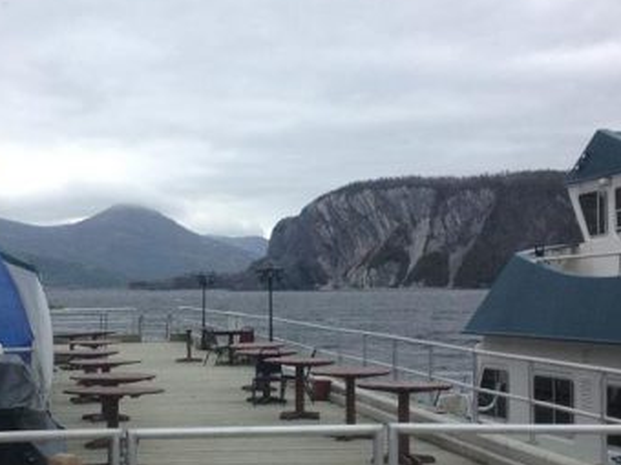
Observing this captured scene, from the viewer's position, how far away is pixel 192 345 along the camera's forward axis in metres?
25.0

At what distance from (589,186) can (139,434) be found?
14.9 meters

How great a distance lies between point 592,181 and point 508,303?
2596mm

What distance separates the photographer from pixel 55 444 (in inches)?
334

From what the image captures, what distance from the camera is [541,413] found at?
56.4 ft

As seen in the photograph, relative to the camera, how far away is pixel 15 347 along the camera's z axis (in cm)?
1224

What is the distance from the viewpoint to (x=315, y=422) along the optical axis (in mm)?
13723

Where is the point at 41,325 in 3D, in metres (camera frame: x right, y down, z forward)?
(-3.28, 1.13, 13.48)

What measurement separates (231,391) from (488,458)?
270 inches

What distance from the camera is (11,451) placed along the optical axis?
298 inches

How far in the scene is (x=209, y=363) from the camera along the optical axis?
70.3 feet

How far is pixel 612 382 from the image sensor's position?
15276 mm

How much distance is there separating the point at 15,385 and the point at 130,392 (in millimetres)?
2508

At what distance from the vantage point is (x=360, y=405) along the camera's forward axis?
14.9 metres

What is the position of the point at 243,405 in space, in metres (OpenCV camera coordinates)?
(-0.90, 2.34, 15.13)

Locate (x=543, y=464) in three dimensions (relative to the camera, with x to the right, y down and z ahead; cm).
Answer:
(193, 194, 955)
